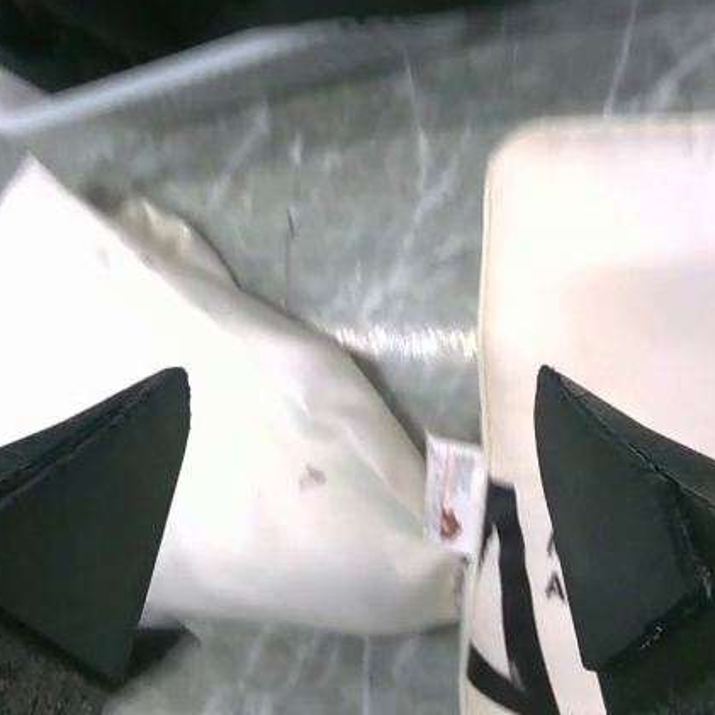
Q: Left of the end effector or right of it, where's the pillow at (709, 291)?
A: right
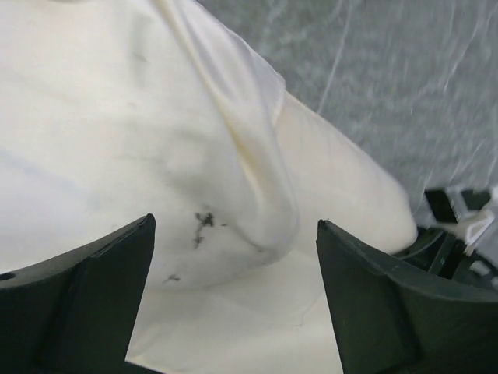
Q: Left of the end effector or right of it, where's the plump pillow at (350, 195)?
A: right
